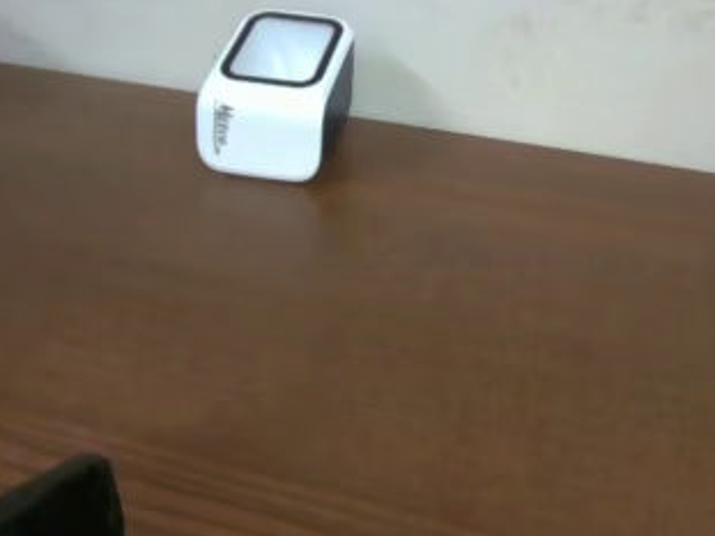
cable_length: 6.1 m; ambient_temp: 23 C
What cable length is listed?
The listed cable length is 6.1 m.
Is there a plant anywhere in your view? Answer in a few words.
No, there isn't.
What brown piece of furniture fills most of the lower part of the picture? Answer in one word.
Table
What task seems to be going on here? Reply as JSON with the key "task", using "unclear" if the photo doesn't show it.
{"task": "unclear"}
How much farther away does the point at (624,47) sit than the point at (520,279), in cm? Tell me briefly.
By about 10.1cm.
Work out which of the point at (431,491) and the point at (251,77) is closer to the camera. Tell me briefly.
the point at (431,491)
